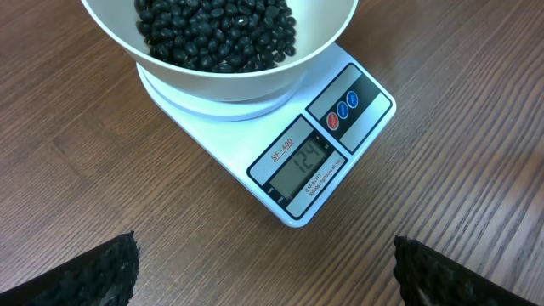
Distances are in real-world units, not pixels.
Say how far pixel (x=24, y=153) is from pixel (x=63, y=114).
approx. 4.1 cm
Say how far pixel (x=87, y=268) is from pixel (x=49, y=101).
approx. 22.3 cm
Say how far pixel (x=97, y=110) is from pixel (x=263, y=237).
approx. 17.5 cm
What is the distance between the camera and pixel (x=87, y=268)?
approx. 7.0 cm
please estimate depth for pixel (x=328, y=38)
approx. 16.7 cm
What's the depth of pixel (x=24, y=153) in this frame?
approx. 21.5 cm
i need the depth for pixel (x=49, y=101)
approx. 22.9 cm
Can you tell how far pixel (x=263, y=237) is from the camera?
approx. 22.2 cm
